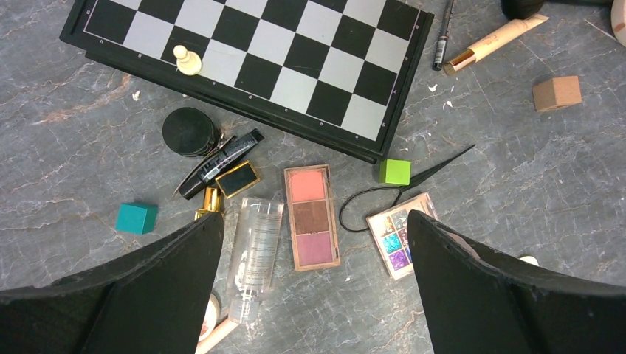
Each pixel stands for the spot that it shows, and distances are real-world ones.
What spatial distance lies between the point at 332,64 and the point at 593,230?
0.353m

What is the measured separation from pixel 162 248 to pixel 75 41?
0.956 feet

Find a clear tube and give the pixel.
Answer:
(257,251)

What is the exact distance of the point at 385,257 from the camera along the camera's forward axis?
0.333 m

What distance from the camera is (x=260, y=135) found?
315mm

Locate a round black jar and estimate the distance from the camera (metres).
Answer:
(190,132), 0.295 metres

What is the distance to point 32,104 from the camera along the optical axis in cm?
31.4

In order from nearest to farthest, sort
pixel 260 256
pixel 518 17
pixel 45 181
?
pixel 260 256
pixel 45 181
pixel 518 17

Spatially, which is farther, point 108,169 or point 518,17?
point 518,17

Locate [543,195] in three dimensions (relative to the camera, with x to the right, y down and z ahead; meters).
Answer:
(0.257, 0.020, 0.360)

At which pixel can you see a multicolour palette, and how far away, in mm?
[399,236], 335 mm

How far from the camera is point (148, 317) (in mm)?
82

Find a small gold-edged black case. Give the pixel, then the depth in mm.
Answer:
[237, 179], 309 mm

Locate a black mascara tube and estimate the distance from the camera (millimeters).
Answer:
(221, 161), 309 millimeters

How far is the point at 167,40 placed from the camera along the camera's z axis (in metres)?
0.291

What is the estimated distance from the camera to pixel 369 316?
33.5 cm

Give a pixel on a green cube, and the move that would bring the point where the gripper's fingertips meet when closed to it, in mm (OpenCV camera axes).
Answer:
(394, 172), offset (79, -24, 171)

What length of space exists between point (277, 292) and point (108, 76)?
280 millimetres

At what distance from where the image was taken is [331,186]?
1.101 ft

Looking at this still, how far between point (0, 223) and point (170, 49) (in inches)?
9.31

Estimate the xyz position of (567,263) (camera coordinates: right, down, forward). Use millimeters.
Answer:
(284, 98, 359)

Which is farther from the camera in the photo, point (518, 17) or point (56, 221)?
point (518, 17)

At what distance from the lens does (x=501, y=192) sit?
356mm
